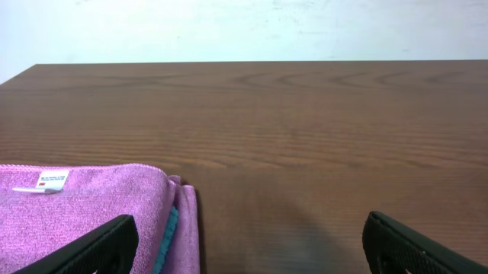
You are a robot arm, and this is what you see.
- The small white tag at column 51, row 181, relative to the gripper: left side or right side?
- left
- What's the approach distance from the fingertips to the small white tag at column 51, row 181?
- 3.6 in
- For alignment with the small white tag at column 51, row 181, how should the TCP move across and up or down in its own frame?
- 6.2 in left; 1.9 in down
